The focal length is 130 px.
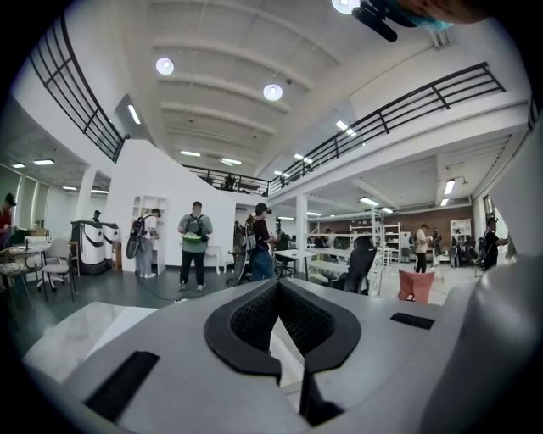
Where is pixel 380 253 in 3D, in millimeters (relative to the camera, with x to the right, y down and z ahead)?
(2340, 831, 2320)

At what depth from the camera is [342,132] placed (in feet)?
8.457

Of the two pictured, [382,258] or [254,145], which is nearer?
[382,258]

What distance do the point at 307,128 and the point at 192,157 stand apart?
241.49 inches

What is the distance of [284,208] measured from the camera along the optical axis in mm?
6036

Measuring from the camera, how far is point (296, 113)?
3907 millimetres

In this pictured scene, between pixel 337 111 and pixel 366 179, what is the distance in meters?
2.759

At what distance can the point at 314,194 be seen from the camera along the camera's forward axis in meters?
4.265

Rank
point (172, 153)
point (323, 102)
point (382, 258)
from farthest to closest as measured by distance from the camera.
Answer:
point (172, 153) > point (323, 102) > point (382, 258)

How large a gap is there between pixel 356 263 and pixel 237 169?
7.337 meters

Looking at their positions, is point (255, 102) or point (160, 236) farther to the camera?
point (255, 102)

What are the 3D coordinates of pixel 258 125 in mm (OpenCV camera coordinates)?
(-677, -3730, 4547)

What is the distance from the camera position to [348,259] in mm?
3417

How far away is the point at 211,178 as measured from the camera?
183.81 inches

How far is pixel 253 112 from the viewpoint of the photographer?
13.162ft

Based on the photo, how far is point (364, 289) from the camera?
1260mm

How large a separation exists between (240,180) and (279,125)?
9.447 ft

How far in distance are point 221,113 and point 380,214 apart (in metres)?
5.851

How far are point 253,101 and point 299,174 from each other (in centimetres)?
310.5

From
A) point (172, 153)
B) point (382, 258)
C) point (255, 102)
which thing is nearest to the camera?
point (382, 258)

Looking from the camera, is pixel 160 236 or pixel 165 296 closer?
pixel 165 296

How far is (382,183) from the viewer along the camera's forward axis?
2.845 m

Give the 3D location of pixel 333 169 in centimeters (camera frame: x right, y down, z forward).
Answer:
(129.2, -106.2, 262.7)
